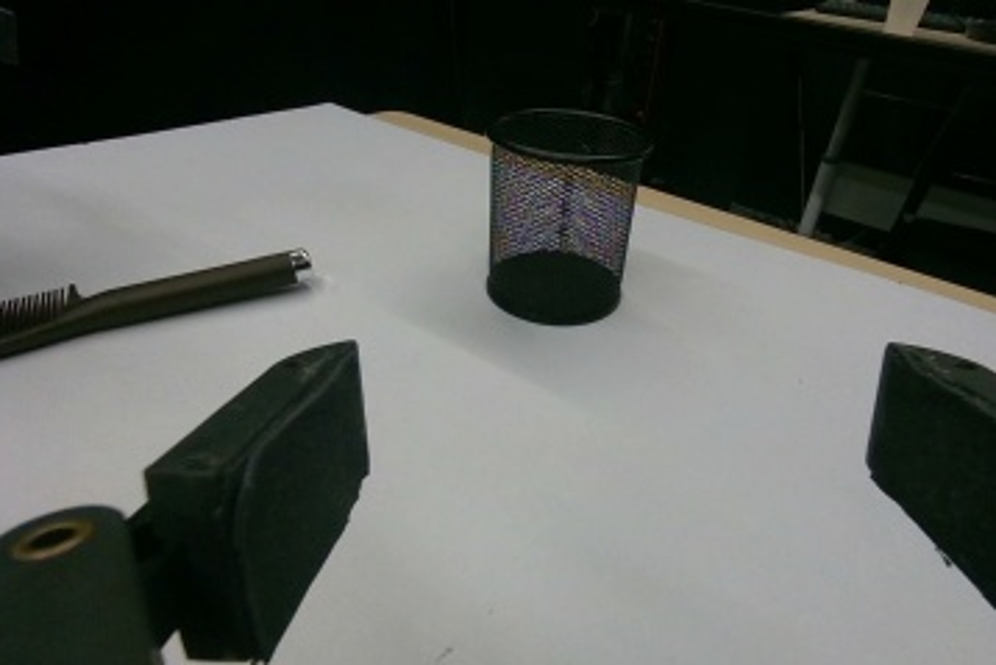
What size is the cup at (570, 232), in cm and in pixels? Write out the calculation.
True size ≈ 12.5 cm
Edges: (570, 112), (570, 324)
Size in pixels = 324 − 112 = 212 px
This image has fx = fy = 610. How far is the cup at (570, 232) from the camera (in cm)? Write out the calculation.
Distance = focal length × true size ÷ size in pixels = 610 × 12.5 ÷ 212 = 36.0 cm
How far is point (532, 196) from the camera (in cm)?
30.4
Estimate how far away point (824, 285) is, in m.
0.42
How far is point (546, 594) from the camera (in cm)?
20.6
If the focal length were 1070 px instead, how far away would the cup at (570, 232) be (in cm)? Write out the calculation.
Distance = focal length × true size ÷ size in pixels = 1070 × 12.5 ÷ 212 = 63.1 cm
